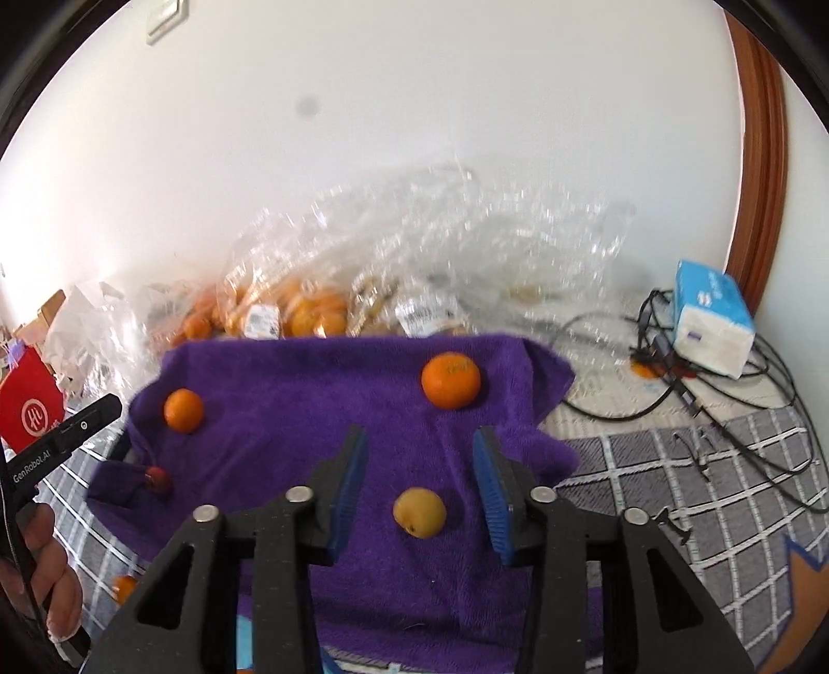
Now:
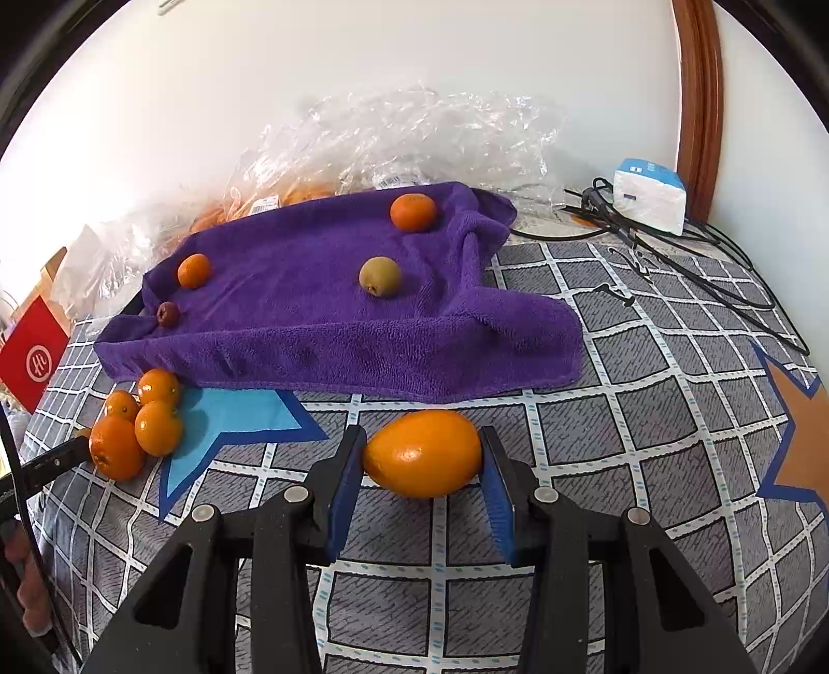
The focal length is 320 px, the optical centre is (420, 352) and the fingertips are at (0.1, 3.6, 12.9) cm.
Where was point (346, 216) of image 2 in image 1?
[363, 363]
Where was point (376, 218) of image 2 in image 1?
[401, 374]
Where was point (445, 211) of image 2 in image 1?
[491, 381]
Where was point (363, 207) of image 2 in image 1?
[385, 356]
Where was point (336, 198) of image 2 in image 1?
[351, 339]
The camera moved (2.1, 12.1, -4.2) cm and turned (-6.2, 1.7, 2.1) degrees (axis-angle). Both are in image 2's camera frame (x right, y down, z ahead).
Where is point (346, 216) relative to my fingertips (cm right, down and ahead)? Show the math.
In image 1: (363, 363)
Lens distortion: too large to triangulate
Depth by eye ≈ 29.1 cm
Right of the camera ≈ -7.4 cm
Down from the camera ≈ -13.5 cm
From the fingertips = (right, down, depth) − fingertips = (-7.4, -13.5, 29.1) − (0.1, 3.6, 12.9) = (-7.5, -17.1, 16.2) cm
Between the fingers? no
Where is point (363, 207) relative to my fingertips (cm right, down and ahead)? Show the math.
In image 1: (385, 356)
Lens distortion: too large to triangulate
Depth by eye ≈ 28.6 cm
Right of the camera ≈ -5.6 cm
Down from the camera ≈ -14.2 cm
From the fingertips = (right, down, depth) − fingertips = (-5.6, -14.2, 28.6) − (0.1, 3.6, 12.9) = (-5.7, -17.8, 15.7) cm
Between the fingers? no
